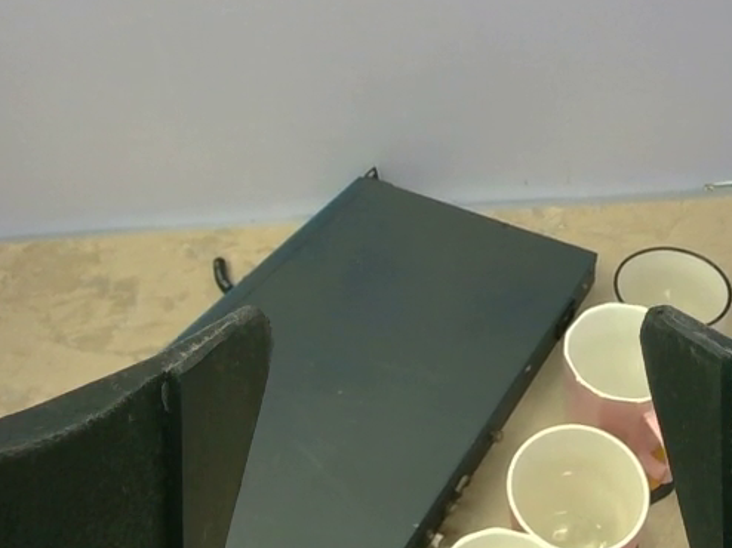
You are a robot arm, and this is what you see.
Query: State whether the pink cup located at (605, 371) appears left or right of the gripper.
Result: Right.
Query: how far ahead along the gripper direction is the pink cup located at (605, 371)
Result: 0.142 metres.
